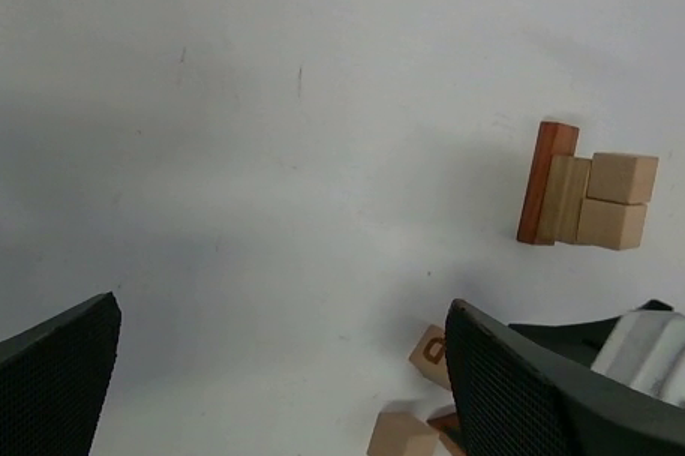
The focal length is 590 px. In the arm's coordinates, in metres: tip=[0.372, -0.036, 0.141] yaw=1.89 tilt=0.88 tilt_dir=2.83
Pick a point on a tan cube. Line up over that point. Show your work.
Tan cube: pixel (403, 443)
Going straight down, the gripper lands at: (113, 224)
Offset right in the image: about 0.168 m
Offset up in the image: about -0.155 m
Image right, in the arm's axes = (cos(yaw), sin(yaw)) = (cos(1.89), sin(1.89)) = (-0.314, 0.949)
Image up, in the arm's axes = (-sin(yaw), cos(yaw)) = (-0.949, -0.314)
Move = offset right * image right + offset up * image up = 0.168 * (-0.314, 0.949) + (-0.155) * (-0.949, -0.314) = (0.094, 0.208) m
Target = tip + move = (0.372, -0.036) + (0.094, 0.208) = (0.466, 0.172) m
Distance to move = sqrt(0.094^2 + 0.208^2) = 0.228 m
Lined up to begin with (within 0.02 m)? 0.228 >= 0.02, so no
